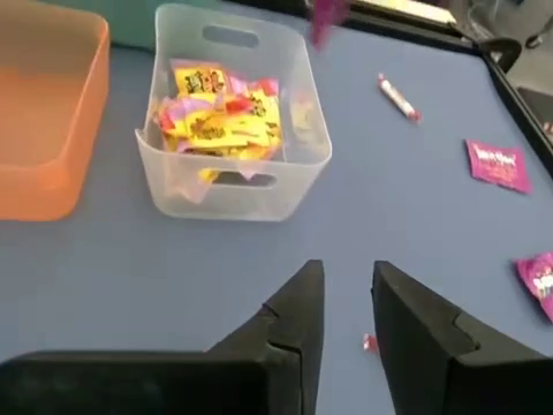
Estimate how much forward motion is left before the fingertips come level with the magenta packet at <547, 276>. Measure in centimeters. The fingertips would come level with the magenta packet at <547, 276> after a forward move of 24 centimeters.
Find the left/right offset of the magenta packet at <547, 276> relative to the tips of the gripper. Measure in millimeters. With respect to the gripper tips, the lateral displacement of the magenta packet at <547, 276> is 229 millimeters to the right.
